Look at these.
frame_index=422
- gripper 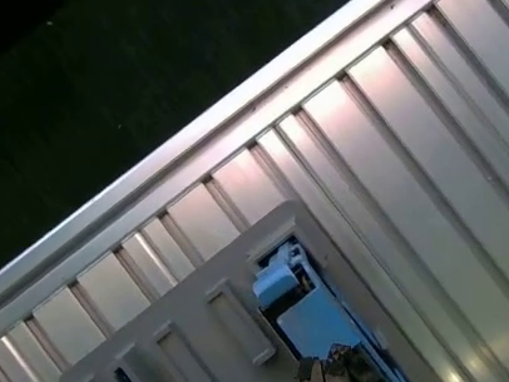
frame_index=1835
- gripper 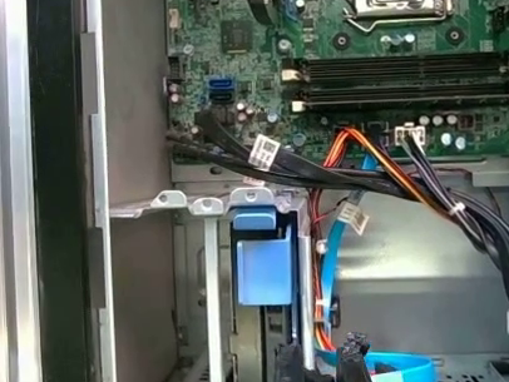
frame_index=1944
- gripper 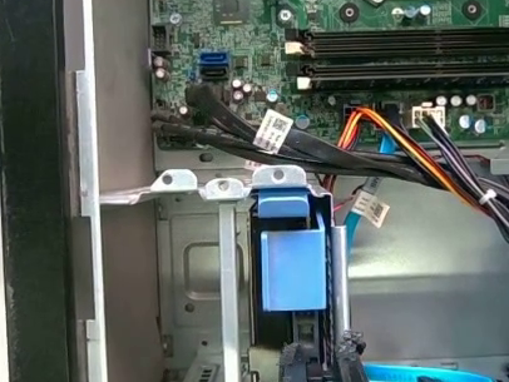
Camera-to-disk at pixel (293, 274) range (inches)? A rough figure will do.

6

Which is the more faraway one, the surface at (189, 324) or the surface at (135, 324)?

surface at (189, 324)

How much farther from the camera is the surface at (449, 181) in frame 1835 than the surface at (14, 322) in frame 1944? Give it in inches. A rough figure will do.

7

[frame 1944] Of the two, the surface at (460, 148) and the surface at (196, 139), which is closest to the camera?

surface at (196, 139)

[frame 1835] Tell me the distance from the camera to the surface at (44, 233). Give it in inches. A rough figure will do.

8

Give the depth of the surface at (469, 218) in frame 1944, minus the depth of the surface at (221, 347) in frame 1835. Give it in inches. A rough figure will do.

4

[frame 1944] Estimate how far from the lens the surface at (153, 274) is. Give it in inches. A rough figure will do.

12

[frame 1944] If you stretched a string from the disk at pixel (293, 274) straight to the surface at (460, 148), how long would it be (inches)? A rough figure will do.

7

